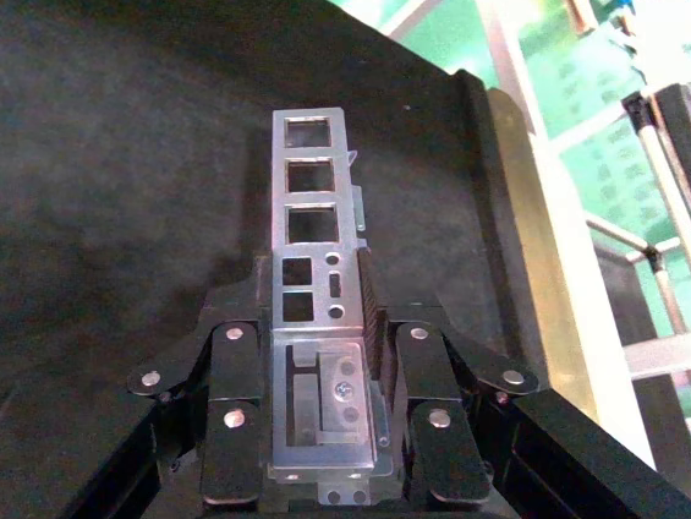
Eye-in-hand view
Query: When you look at this photo, can you tell me which of the two, the spot at (318, 442) or the spot at (612, 362), is positioned farther away from the camera that took it?
Result: Farther: the spot at (612, 362)
Query: Which one is more in the foreground, the spot at (517, 216) or the spot at (313, 154)?
Result: It's the spot at (313, 154).
Query: What's the camera depth reading for the spot at (324, 69), in cm?
Result: It's 24.7 centimetres away.
Query: I'd like the distance from the camera to the spot at (318, 71). [cm]
Result: Its depth is about 24.4 centimetres.
